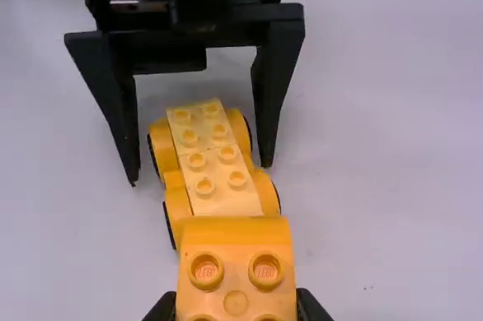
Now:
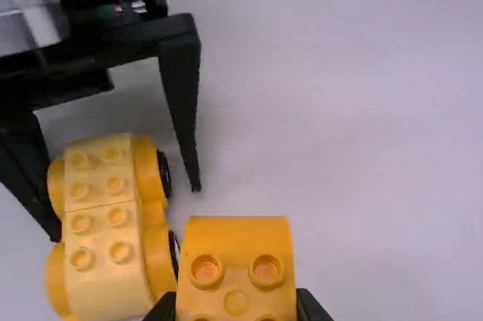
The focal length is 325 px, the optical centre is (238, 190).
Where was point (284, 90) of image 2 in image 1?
[380, 123]
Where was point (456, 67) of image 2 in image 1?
out of view
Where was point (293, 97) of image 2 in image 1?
[388, 131]
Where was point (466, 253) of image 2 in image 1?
out of view
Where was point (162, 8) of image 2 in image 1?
moved
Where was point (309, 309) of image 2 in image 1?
on the gripper
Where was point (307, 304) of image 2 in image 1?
on the gripper
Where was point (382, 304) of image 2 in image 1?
out of view
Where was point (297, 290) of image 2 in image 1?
on the gripper
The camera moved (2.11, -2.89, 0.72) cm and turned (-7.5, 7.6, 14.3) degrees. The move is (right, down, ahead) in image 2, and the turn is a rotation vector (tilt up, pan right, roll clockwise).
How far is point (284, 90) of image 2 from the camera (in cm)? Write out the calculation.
Same point in image 1: (380, 123)
Lens distortion: small
Corrected for the turn = (380, 123) rotated by (7.5, -7.6, -14.3) degrees = (311, 53)
Disparity in y = 53 − 90 = -37 px
Pixels from centre = 53 − 190 = -137 px
Depth = (focal length × move down − pixels from centre × move ahead) ÷ disparity = (325 × (-2.89) − (-137) × 0.72) ÷ (-37) = (-939.25 − (-98.64)) ÷ (-37) = -840.61 ÷ (-37) = 22.7 cm
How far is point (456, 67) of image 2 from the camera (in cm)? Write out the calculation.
Same point in image 1: out of view, so can't triangulate
Depth by eye ≈ 24.7 cm
